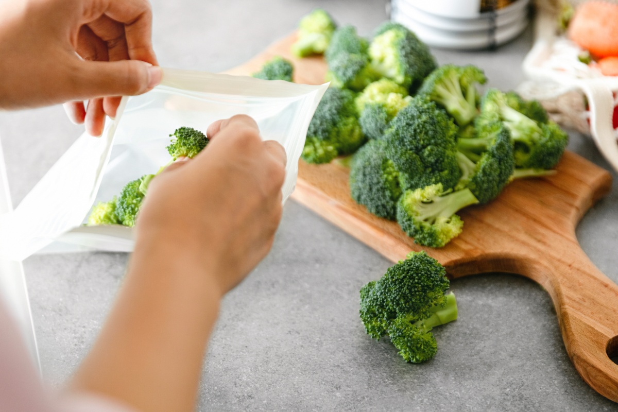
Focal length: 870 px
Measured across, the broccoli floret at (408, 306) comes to 67 millimetres.
